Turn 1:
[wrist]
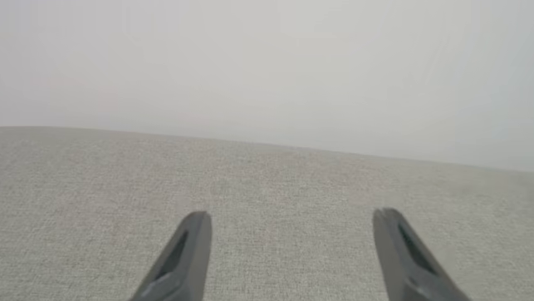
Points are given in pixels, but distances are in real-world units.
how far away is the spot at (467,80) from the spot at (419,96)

Approx. 8.6 cm

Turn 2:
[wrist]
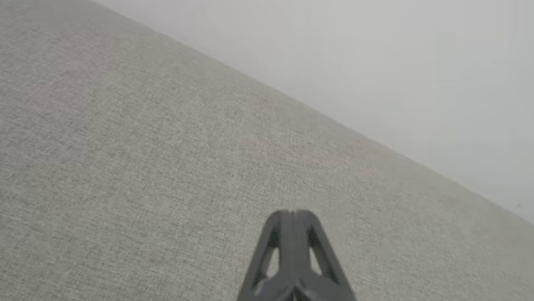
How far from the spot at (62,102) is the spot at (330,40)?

Approx. 44.7 cm

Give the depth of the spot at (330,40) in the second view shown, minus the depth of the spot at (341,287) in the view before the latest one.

36.0 cm

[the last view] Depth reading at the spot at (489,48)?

Approx. 62.7 cm

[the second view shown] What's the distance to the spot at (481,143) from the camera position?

Approx. 72.4 cm

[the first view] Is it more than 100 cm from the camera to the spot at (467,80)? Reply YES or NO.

NO

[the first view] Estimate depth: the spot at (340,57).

Approx. 64.4 cm

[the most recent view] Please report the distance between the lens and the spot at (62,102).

Approx. 29.3 cm

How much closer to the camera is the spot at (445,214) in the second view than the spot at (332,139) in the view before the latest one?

30.4 cm

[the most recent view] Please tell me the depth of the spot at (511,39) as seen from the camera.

Approx. 61.7 cm

